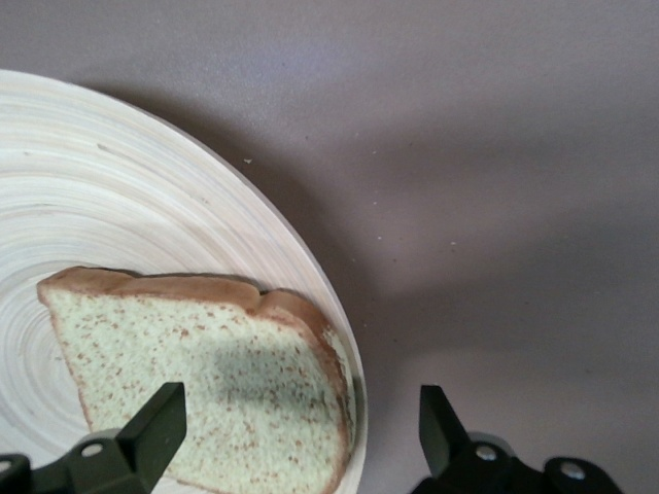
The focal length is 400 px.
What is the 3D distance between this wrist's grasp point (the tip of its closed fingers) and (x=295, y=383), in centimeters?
0.7

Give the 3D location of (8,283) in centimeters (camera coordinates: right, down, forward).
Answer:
(-15.9, 1.7, 19.4)

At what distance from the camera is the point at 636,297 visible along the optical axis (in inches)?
7.29

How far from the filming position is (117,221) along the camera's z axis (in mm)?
172

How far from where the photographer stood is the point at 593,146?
0.168m

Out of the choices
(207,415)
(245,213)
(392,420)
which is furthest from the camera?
(392,420)

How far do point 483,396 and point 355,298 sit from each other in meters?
0.086

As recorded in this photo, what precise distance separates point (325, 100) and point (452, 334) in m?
0.128

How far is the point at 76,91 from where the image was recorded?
0.485 ft

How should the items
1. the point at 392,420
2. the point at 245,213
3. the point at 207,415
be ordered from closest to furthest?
the point at 245,213 → the point at 207,415 → the point at 392,420

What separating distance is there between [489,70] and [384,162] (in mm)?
56

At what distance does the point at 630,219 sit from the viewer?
17.5 cm

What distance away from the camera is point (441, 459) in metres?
0.118

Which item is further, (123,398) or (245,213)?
(123,398)

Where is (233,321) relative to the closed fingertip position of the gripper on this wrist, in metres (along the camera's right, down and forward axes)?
(-0.029, -0.031, -0.004)

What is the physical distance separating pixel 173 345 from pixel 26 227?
0.291 feet

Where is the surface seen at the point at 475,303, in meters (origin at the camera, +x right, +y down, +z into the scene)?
(0.069, 0.026, 0.193)

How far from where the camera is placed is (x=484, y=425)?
0.213 meters

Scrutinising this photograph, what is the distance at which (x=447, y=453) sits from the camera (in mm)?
113

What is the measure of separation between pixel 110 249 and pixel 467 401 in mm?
192

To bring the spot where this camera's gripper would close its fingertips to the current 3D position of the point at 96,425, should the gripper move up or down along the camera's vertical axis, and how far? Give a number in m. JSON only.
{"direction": "down", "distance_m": 0.027}

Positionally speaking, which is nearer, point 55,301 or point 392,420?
point 55,301

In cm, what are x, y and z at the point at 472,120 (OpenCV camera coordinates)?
(6.0, -5.5, 16.9)

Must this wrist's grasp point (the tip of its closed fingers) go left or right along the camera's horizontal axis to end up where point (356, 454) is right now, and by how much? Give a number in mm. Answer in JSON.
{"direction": "right", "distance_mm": 22}

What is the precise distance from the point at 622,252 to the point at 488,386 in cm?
9.0

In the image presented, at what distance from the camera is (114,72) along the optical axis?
0.177 meters
